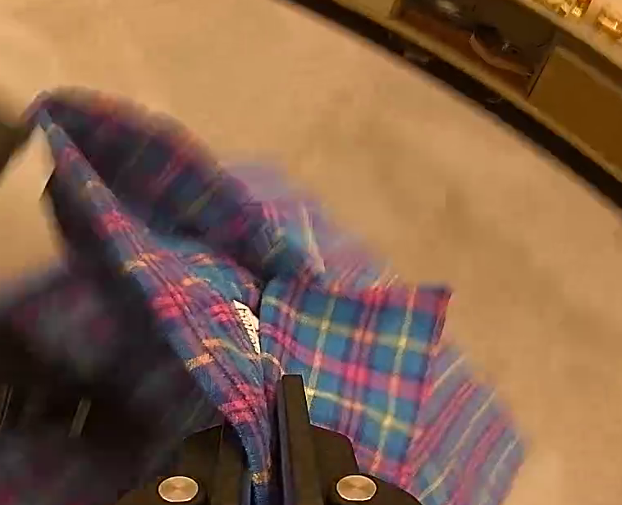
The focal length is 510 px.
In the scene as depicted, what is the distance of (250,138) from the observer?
42.8cm

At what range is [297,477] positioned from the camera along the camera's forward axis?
82 millimetres

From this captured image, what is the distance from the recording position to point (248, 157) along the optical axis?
0.411 m

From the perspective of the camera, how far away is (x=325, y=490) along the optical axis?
0.264ft

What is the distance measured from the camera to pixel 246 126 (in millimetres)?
438

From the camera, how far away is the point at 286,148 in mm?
432
